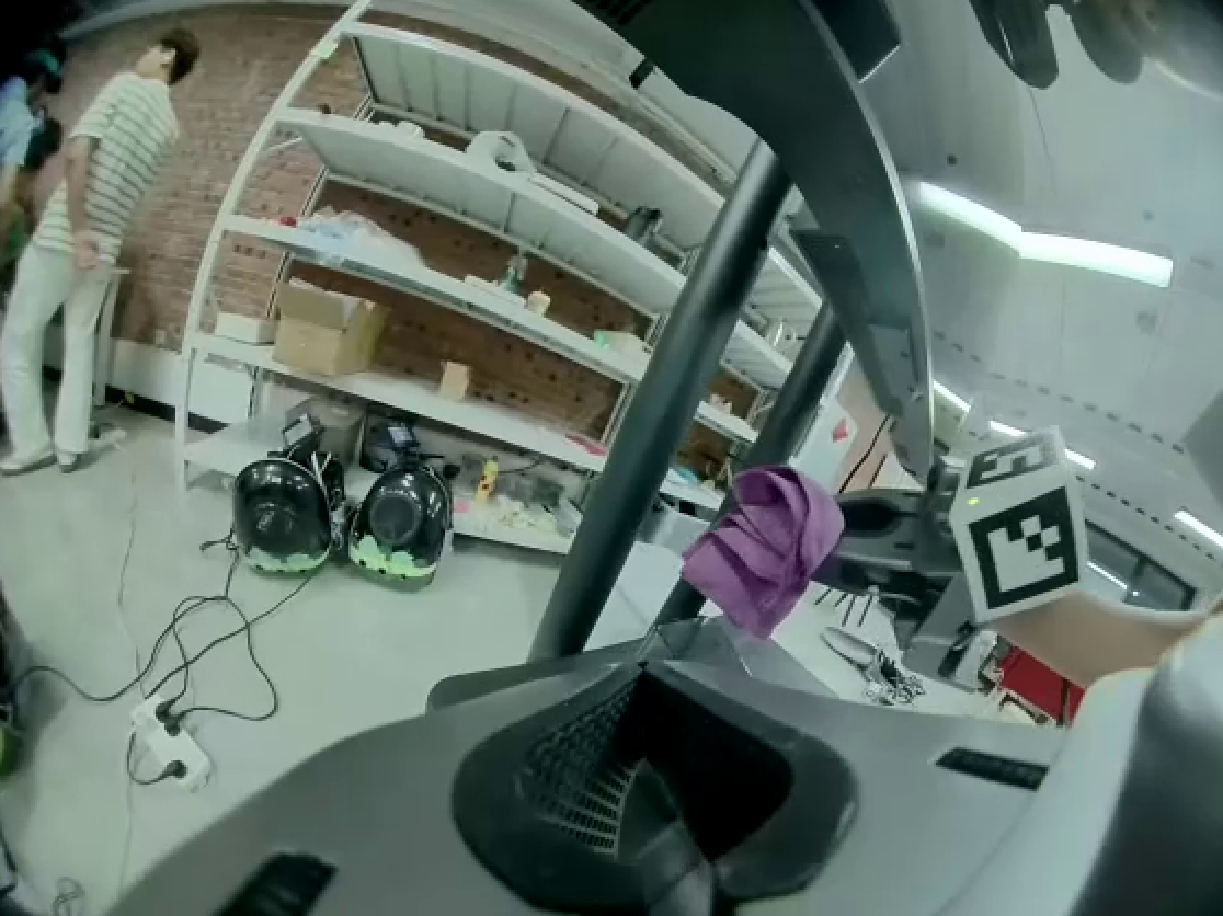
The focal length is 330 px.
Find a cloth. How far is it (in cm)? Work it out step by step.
Position in the image: (766, 544)
Opposite edges: (719, 609), (809, 478)
Apparent size = √((809 − 719)² + (609 − 478)²) = 159 px
Physical size ≈ 10.3 cm
Depth = focal length × physical size ÷ apparent size = 330 × 10.3 ÷ 159 = 21.4 cm
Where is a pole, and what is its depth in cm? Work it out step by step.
Position in the image: (682, 391)
Opposite edges: (634, 397), (690, 422)
Apparent size = √((690 − 634)² + (422 − 397)²) = 61 px
Physical size ≈ 4.6 cm
Depth = focal length × physical size ÷ apparent size = 330 × 4.6 ÷ 61 = 24.9 cm
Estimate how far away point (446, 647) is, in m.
0.890
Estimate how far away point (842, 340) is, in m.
0.343
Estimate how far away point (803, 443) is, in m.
1.988
